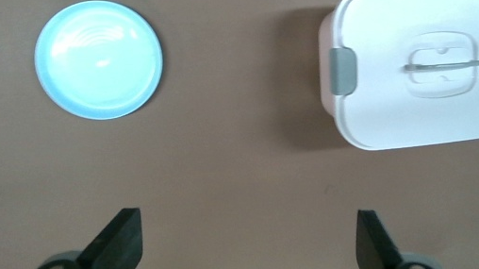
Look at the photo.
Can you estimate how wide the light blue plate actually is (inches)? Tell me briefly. Side to side, the width of the light blue plate is about 7.4 in.
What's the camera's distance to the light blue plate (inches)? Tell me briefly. The estimated depth of the light blue plate from the camera is 22.8 in.
